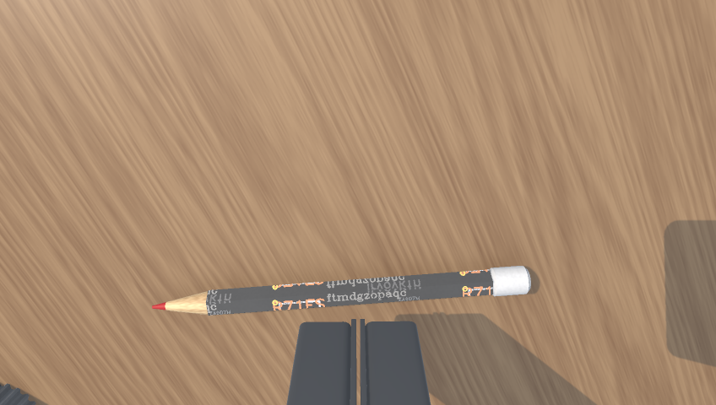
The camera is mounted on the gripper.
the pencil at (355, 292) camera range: 5.5 inches
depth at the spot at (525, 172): 5.4 inches
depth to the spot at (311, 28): 4.9 inches
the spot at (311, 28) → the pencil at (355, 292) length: 2.9 inches
